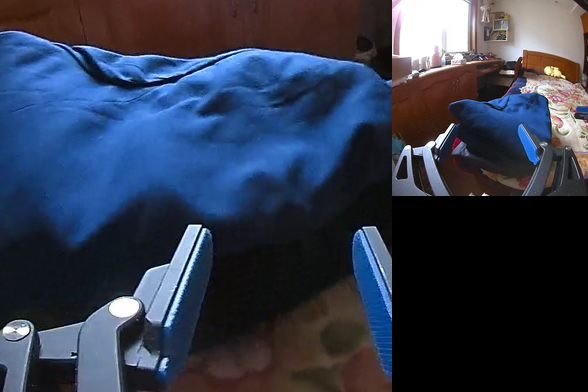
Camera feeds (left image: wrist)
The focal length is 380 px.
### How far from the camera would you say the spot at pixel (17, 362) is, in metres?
0.068 m from the camera.

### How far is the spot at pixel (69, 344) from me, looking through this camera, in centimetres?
Roughly 8.0 cm.

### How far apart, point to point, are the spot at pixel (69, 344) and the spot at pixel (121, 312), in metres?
I'd say 0.015 m.

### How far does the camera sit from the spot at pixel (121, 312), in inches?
Approximately 3.2 in.

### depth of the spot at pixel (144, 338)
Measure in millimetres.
I'd say 80 mm.

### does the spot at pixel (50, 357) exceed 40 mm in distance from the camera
yes

